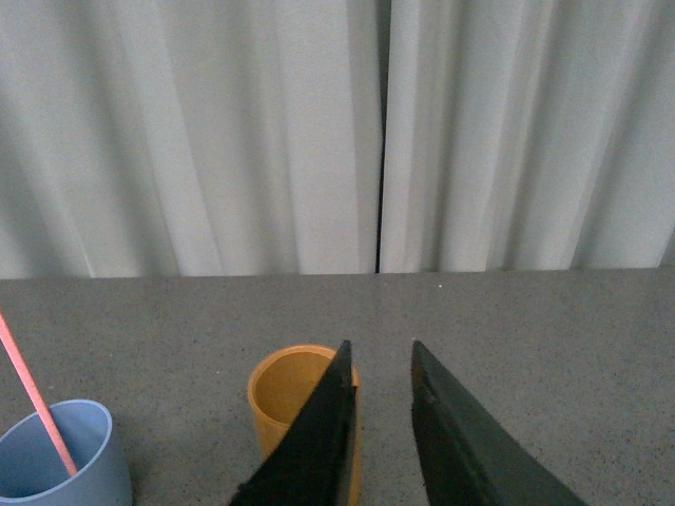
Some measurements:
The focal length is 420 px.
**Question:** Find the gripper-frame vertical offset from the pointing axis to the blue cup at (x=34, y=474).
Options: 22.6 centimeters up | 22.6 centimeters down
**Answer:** 22.6 centimeters down

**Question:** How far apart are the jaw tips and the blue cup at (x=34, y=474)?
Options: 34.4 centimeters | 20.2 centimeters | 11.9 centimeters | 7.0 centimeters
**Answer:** 34.4 centimeters

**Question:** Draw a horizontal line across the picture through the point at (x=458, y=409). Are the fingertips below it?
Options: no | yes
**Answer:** no

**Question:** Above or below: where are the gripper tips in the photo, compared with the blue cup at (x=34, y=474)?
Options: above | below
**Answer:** above

